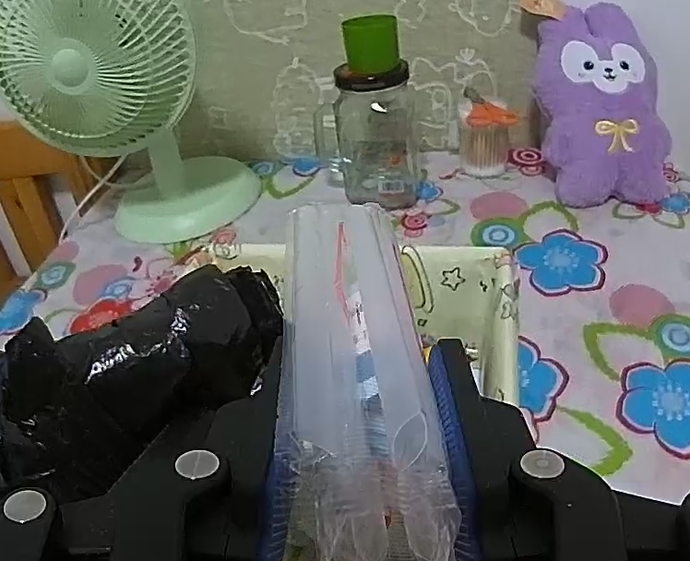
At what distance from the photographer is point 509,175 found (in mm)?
591

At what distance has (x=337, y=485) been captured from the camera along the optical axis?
8.4 centimetres

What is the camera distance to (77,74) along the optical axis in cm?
42.0

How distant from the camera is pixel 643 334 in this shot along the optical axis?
0.38 metres

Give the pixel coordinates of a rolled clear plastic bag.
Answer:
(353, 320)

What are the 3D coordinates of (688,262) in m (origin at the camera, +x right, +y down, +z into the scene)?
(0.297, -0.008, 0.429)

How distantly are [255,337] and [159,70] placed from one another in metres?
0.40

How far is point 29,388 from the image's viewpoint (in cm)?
10.5

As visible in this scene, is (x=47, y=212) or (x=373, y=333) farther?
(x=47, y=212)

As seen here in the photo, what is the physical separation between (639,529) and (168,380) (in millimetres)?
90

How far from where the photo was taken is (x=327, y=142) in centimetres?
68.8

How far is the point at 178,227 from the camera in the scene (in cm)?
57.4

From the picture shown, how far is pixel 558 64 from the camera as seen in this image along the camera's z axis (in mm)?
513

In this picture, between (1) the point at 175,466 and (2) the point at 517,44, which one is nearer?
(1) the point at 175,466

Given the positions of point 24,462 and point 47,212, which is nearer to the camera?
point 24,462

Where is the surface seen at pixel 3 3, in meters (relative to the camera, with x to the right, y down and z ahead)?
(-0.308, -0.234, 0.392)

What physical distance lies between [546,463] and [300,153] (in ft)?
2.15

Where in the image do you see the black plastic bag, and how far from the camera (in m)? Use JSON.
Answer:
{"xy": [132, 375], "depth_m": 0.109}
